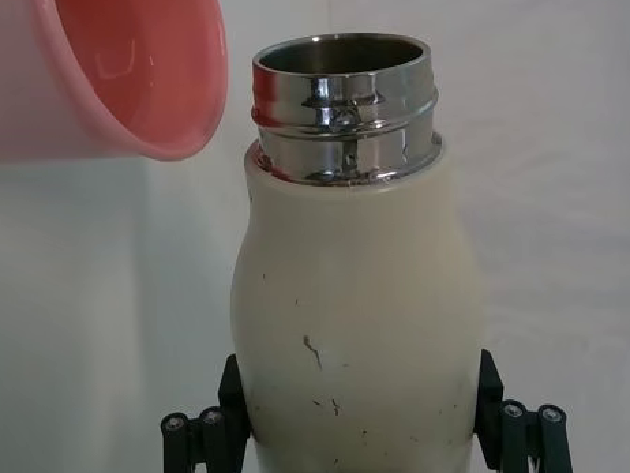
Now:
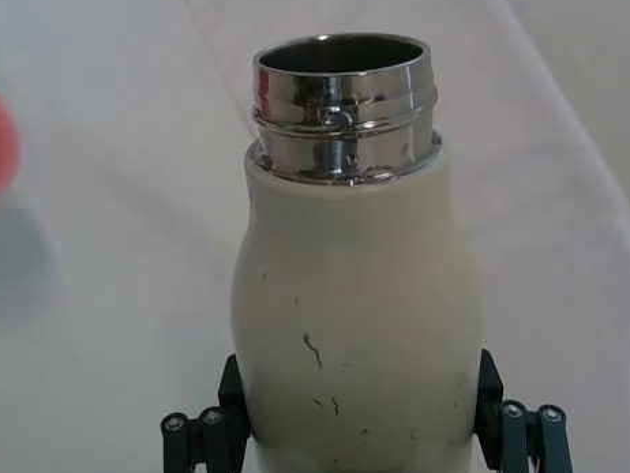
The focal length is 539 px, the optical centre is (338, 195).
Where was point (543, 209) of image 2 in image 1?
[612, 304]
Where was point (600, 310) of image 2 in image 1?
[628, 426]
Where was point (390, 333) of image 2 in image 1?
moved
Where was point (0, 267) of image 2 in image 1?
[98, 191]
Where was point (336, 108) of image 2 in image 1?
moved
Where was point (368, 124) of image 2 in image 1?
moved
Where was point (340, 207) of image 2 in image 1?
moved
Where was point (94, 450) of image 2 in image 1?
[131, 435]
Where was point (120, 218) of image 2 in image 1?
[215, 163]
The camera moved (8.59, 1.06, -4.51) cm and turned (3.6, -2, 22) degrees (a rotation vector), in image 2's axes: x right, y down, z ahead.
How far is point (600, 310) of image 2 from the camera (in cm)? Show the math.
Match in image 1: (628, 426)
Lens distortion: small
Corrected for the turn = (628, 426) rotated by (-3.6, 2, -22) degrees = (735, 335)
Shift in x = 735 - 600 = 135 px
Pixels from centre = 735 - 338 = 397 px
Depth = (focal length × move right - pixels from centre × move ahead) / shift = (539 × 8.59 - 397 × (-4.51)) / 135 = (4630.01 - (-1790.47)) / 135 = 6420.48 / 135 = 47.6 cm
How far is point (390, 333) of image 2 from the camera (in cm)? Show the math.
Match in image 1: it moved, so can't triangulate
Estimated depth ≈ 12.0 cm
